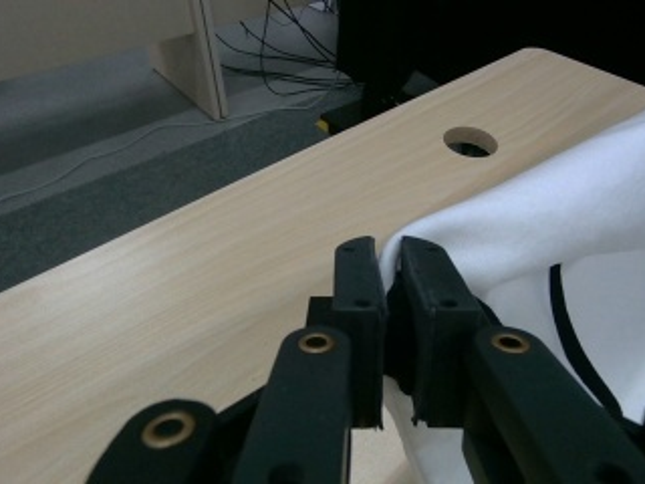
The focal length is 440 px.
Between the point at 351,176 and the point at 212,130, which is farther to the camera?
the point at 212,130

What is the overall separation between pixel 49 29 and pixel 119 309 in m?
1.293

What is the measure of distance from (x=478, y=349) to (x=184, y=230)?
0.277 metres

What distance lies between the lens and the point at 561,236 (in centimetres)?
12.1

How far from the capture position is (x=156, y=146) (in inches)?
61.69

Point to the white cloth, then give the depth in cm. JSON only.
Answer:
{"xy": [629, 190], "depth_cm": 14.0}

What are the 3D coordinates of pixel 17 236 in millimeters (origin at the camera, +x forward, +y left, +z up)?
(1263, 845, 14)

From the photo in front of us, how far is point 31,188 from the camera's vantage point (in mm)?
1405

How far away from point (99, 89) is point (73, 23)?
61.8 cm

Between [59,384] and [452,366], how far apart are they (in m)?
0.234

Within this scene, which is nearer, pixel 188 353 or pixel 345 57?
pixel 188 353

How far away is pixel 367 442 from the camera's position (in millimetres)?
214

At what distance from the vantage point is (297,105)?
1762mm

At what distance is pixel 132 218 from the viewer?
4.312ft

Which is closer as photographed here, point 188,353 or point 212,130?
point 188,353

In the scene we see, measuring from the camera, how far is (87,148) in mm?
1550

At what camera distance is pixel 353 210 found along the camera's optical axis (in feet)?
1.079

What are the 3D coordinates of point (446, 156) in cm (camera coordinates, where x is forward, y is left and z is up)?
(37.7, -10.9, 7.5)
